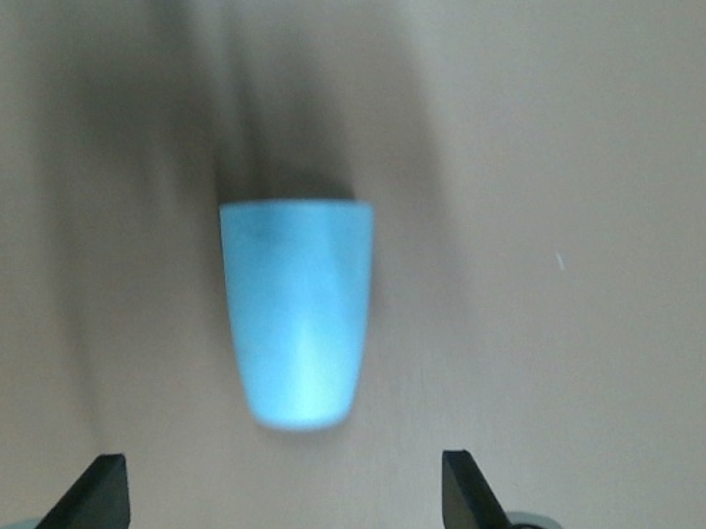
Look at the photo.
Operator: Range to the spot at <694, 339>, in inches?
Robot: 12.3 in
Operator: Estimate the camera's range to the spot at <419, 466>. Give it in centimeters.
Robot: 30.3 cm
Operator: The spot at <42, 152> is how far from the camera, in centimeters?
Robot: 28.8 cm
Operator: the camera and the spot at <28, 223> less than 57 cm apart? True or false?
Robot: True
